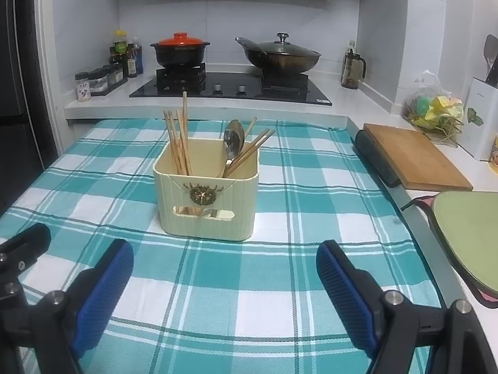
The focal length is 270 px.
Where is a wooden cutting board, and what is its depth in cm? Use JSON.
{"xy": [416, 161], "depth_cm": 51.9}
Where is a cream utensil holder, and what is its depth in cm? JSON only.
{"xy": [226, 202], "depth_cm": 39.9}
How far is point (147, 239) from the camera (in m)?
0.44
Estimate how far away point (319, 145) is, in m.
0.75
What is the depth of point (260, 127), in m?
0.84
